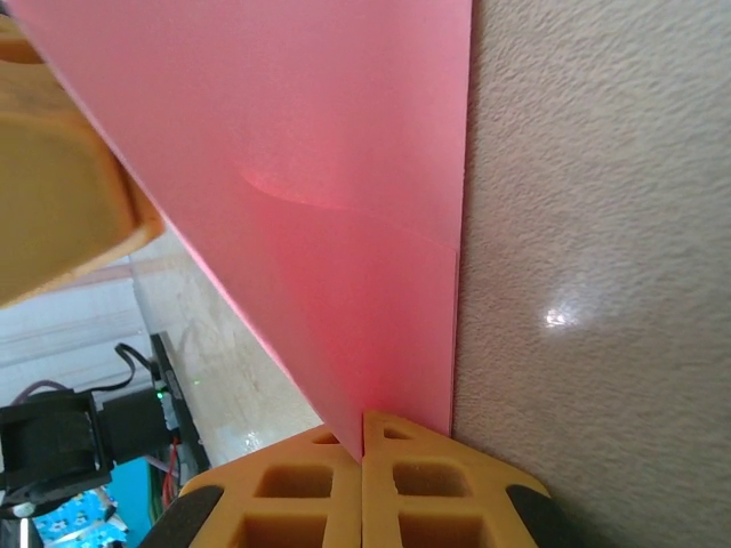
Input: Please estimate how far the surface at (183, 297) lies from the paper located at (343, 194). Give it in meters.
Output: 0.260
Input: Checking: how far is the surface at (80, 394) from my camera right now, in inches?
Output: 16.3
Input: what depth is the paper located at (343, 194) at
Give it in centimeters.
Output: 7.5
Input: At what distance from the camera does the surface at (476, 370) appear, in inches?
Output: 2.8
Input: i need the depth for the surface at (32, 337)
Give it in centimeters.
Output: 66.0
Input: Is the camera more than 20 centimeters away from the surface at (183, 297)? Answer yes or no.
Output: Yes.
